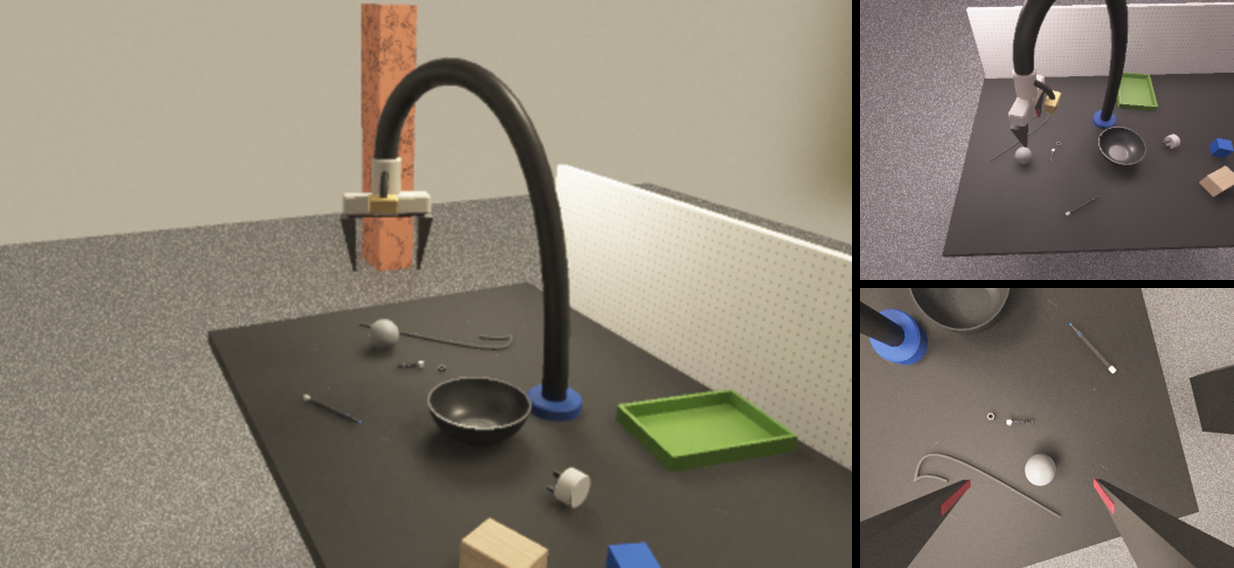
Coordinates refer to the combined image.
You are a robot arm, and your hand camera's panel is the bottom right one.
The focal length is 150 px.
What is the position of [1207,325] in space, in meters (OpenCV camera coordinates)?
(1.264, -0.809, 1.149)

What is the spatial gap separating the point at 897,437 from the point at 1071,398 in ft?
1.170

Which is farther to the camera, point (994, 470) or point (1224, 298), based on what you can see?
point (1224, 298)

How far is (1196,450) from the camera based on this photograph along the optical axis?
123.1 centimetres

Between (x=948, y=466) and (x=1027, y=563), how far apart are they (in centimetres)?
26.8

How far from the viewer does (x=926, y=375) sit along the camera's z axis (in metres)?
0.282

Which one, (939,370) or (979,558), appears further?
(979,558)

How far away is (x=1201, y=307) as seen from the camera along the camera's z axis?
1138 millimetres

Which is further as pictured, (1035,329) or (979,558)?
(979,558)

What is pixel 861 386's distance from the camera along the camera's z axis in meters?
0.283

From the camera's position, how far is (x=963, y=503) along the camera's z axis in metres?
0.304

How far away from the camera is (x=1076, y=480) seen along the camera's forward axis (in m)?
0.303

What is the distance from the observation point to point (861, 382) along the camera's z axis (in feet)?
0.927

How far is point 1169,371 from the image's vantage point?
1.176 meters

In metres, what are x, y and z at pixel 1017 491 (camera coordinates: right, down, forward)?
(-0.060, 0.129, 0.297)

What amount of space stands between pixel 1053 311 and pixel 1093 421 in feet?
0.731

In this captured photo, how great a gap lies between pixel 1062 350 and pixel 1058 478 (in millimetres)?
256

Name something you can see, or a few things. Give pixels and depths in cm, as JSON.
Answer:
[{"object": "nut", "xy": [988, 416], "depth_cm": 28.5}, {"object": "pen", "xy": [1094, 349], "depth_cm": 27.3}, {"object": "ball", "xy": [1040, 469], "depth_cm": 24.3}, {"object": "bolt", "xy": [1017, 422], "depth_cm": 28.2}, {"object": "bowl", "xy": [962, 307], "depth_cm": 26.9}]
